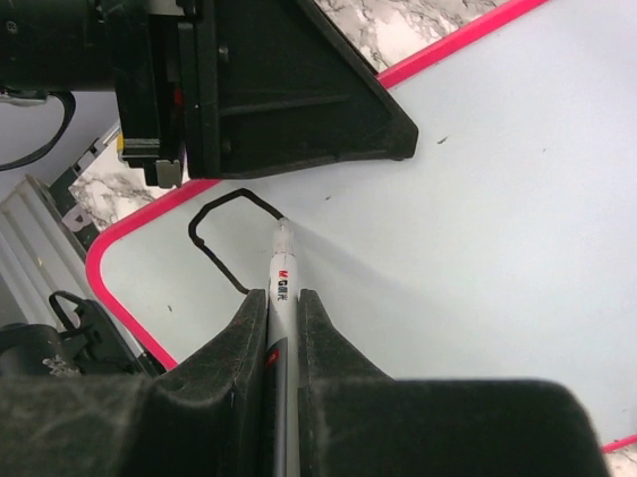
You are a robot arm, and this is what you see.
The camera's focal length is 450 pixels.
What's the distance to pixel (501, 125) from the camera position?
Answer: About 0.168 m.
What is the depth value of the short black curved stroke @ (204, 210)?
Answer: Approximately 0.177 m.
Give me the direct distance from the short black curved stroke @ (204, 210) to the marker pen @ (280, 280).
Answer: That's roughly 0.052 m.
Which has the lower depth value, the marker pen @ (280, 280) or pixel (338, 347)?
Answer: That's pixel (338, 347).
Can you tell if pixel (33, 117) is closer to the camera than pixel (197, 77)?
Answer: no
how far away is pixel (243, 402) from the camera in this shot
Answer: I'd estimate 0.077 m.
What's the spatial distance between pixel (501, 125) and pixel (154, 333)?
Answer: About 0.169 m, straight-line.
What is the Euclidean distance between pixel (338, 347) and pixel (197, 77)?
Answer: Roughly 0.085 m in a straight line.
